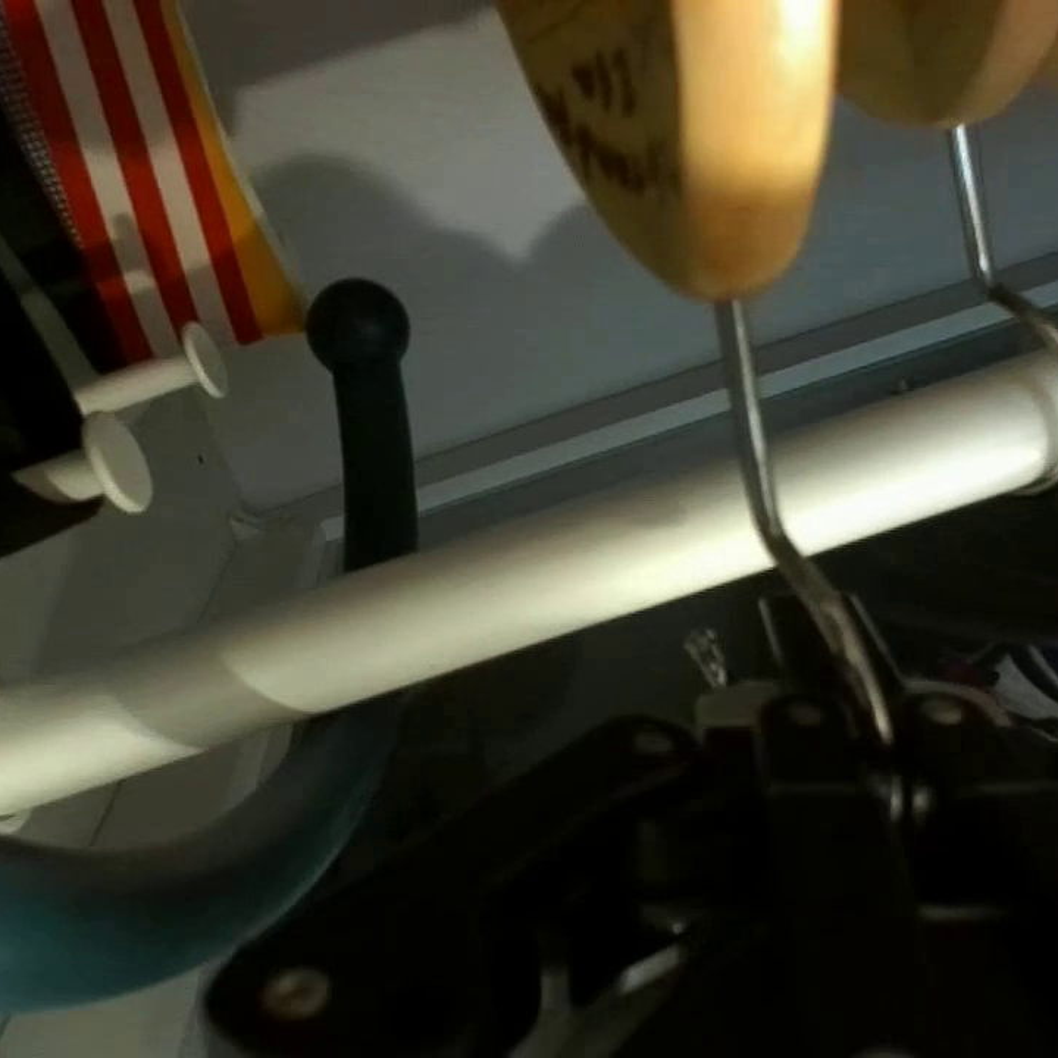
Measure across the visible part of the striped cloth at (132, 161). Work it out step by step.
Actual span ≈ 4.5 cm
Edge pixels: (51, 198), (217, 123)
Span in pixels = sqrt((217 - 51)^2 + (198 - 123)^2) = 182 px
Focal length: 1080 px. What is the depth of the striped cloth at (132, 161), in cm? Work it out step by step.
Distance = focal length * actual span / span in pixels = 1080 * 4.5 / 182 = 26.7 cm
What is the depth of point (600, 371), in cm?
48.4
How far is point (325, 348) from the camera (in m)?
0.30
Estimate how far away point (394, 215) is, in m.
0.44
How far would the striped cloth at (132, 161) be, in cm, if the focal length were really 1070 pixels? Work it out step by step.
Distance = focal length * actual span / span in pixels = 1070 * 4.5 / 182 = 26.5 cm
